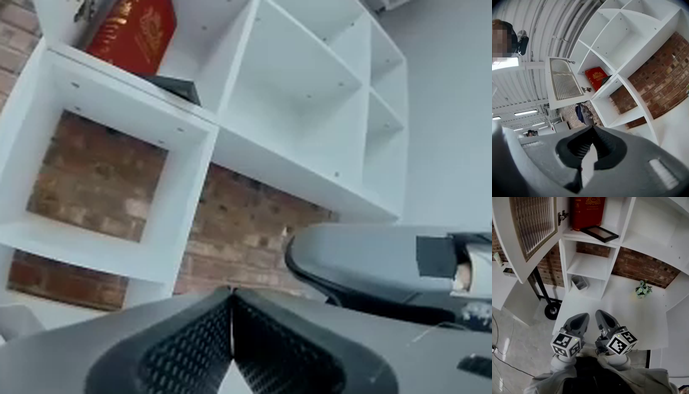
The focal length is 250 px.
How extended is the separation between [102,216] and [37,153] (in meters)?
0.24

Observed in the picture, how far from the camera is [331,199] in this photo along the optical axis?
2.589 feet

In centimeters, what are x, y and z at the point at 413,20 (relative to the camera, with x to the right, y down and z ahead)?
(111.4, -110.8, 126.8)

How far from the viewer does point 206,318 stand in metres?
0.09

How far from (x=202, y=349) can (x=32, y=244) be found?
1.040ft

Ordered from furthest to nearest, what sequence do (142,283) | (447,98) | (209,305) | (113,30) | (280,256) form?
(447,98), (280,256), (142,283), (113,30), (209,305)

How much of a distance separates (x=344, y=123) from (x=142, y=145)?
0.59 metres

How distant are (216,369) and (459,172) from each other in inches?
52.23

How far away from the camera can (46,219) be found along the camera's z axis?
1.426ft

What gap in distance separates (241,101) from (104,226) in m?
0.53

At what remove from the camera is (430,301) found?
0.09 meters

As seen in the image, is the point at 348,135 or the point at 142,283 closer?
the point at 142,283

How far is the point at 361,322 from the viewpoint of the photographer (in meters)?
0.08

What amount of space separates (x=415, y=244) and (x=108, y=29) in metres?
0.50

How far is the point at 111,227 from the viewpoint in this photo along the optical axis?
0.61 m

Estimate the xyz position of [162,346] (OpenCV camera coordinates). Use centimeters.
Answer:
(-2.4, 4.5, 6.9)

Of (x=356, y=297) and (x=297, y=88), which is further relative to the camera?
(x=297, y=88)

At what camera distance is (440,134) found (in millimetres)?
1074

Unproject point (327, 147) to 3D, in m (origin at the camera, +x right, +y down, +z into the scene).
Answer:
(0.251, -0.149, 0.753)

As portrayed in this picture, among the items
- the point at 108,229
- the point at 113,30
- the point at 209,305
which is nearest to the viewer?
the point at 209,305

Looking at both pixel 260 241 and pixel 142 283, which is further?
pixel 260 241

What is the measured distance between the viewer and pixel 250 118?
2.494 feet

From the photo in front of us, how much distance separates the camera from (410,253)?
0.10 m
